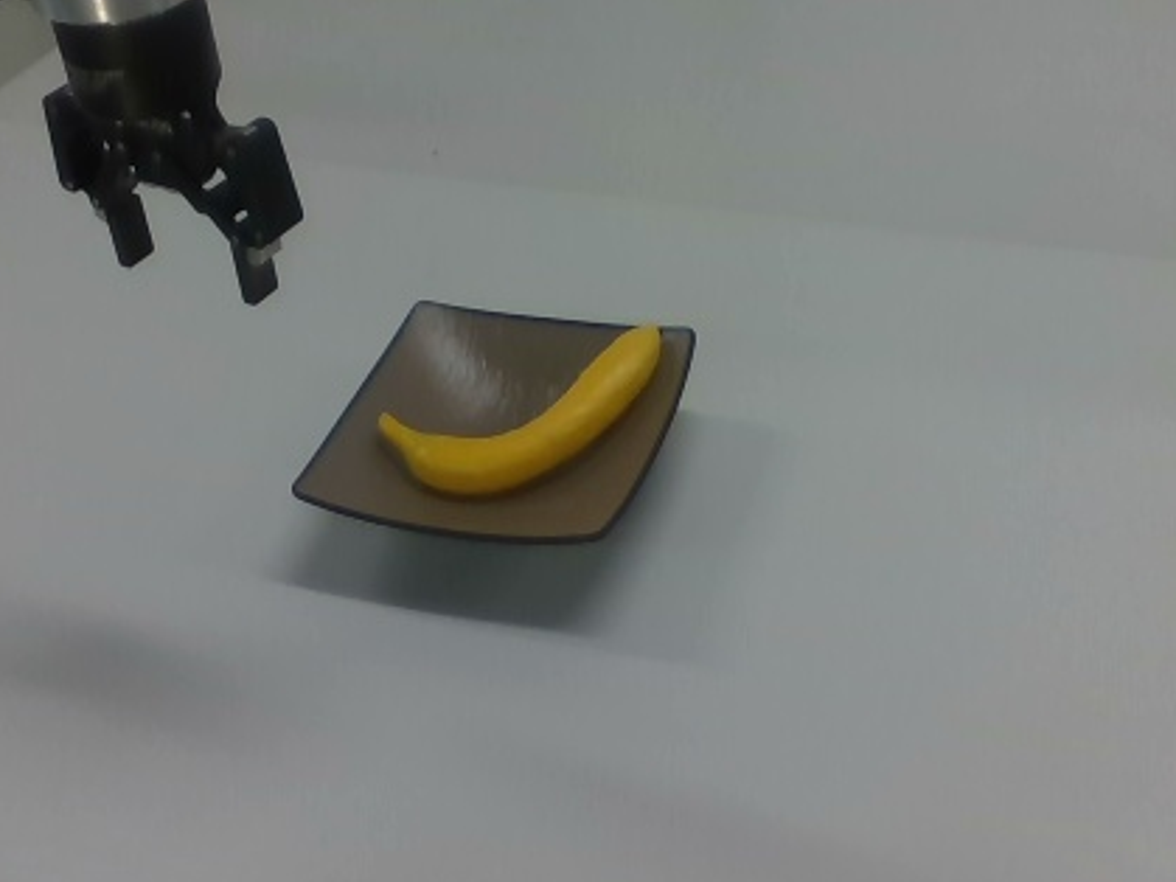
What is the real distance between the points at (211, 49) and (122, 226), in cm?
13.5
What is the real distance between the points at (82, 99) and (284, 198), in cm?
11.0
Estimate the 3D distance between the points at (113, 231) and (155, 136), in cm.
8.9
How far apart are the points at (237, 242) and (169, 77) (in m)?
0.094
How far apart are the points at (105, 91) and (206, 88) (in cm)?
5.0
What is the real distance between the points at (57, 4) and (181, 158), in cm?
10.3
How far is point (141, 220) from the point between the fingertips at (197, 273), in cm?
4.8
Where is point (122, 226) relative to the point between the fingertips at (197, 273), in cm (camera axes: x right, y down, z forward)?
-4.2, -2.6, 0.5
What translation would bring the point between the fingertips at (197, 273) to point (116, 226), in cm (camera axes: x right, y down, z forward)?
-4.5, -2.6, 0.2
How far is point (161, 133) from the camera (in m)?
0.860
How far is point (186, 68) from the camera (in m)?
0.833
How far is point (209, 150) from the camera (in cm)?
85.2
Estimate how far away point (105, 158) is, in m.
0.888
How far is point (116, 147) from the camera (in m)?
0.873
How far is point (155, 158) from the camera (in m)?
0.860
